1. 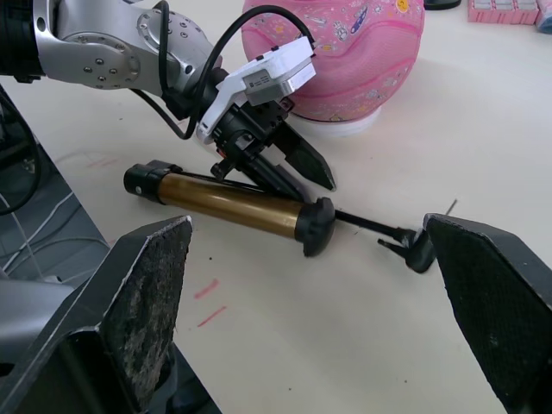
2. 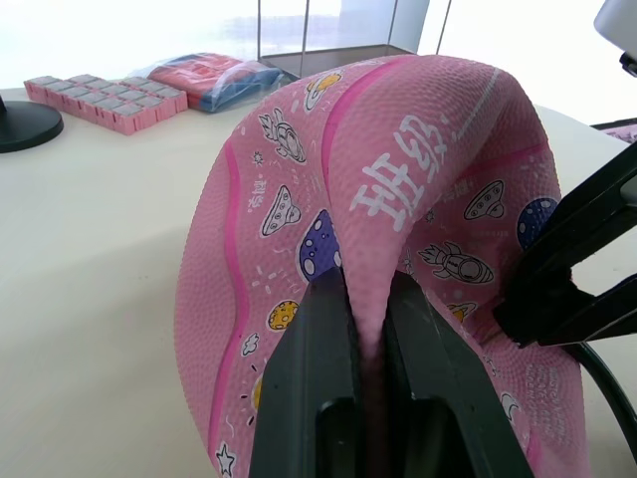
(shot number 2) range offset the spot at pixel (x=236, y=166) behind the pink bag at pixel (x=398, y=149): 0.06 metres
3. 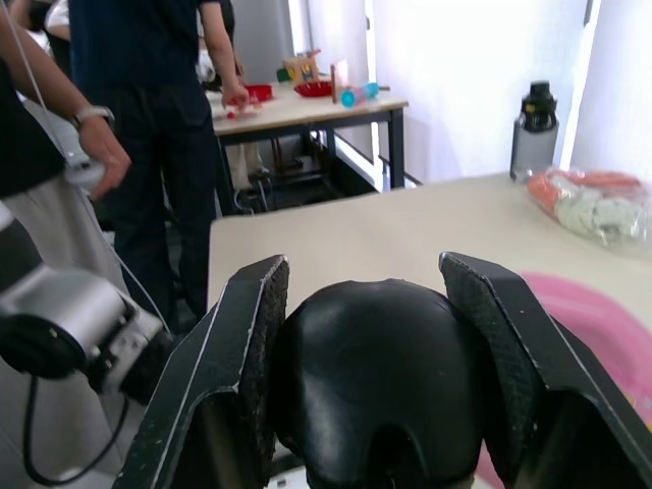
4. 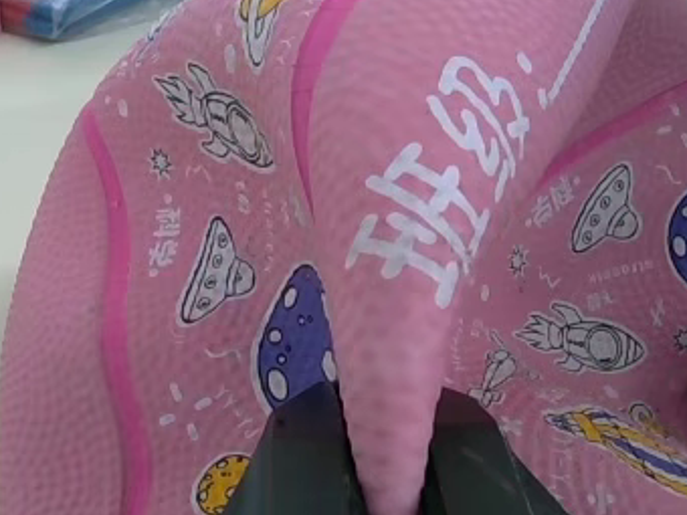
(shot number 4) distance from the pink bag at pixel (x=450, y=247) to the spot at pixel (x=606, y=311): 0.09 metres
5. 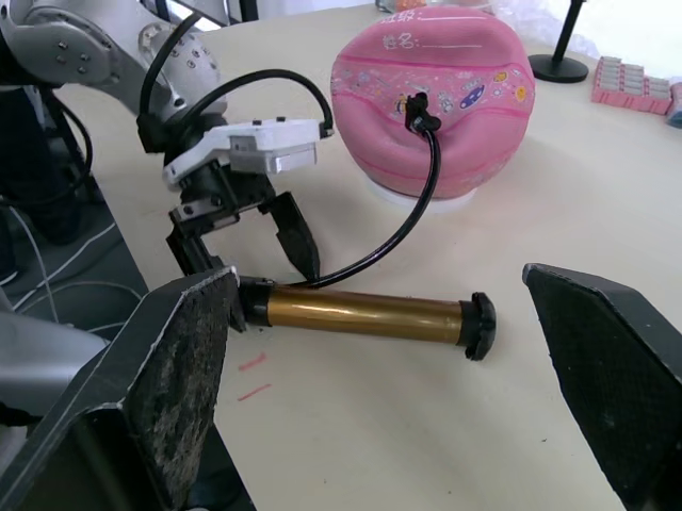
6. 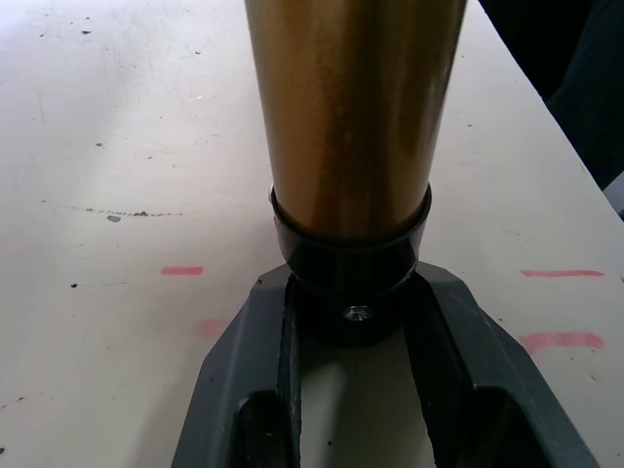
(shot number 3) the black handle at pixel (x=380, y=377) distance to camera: 0.06 metres
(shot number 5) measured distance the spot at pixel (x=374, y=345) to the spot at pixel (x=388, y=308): 0.03 metres
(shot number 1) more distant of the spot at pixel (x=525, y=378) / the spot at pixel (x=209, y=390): the spot at pixel (x=209, y=390)
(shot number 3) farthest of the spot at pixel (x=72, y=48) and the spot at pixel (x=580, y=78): the spot at pixel (x=72, y=48)
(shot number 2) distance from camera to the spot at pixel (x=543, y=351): 0.13 metres
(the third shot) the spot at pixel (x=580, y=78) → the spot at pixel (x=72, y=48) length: 1.25 metres
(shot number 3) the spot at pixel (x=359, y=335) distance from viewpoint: 0.07 metres
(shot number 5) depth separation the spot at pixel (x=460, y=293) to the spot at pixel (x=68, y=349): 0.09 metres
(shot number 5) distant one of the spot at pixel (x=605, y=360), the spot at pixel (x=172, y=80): the spot at pixel (x=172, y=80)
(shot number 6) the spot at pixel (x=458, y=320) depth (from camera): 0.07 metres
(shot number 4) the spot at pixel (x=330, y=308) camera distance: 0.07 metres
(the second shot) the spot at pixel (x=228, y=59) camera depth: 0.53 metres
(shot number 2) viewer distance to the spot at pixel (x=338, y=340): 0.06 metres
